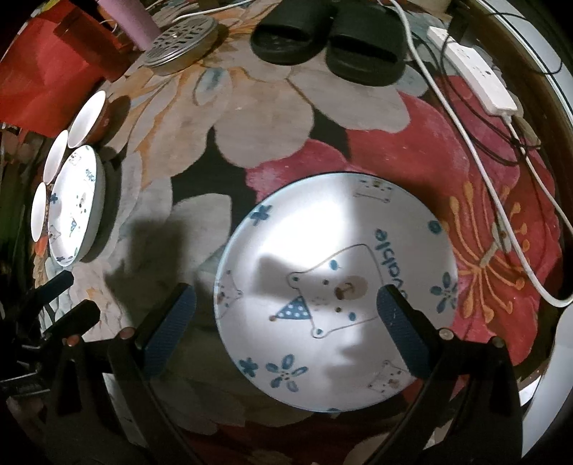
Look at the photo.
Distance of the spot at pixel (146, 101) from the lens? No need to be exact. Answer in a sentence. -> The spot at pixel (146, 101) lies at roughly 25 cm from the camera.
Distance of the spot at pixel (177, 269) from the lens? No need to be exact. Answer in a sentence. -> The spot at pixel (177, 269) lies at roughly 20 cm from the camera.
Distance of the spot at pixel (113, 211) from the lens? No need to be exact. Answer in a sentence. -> The spot at pixel (113, 211) lies at roughly 23 cm from the camera.
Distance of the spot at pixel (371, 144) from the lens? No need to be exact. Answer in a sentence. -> The spot at pixel (371, 144) lies at roughly 19 cm from the camera.
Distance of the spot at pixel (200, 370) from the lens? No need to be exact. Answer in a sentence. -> The spot at pixel (200, 370) lies at roughly 19 cm from the camera.
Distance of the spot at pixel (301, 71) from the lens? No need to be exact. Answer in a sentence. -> The spot at pixel (301, 71) lies at roughly 22 cm from the camera.
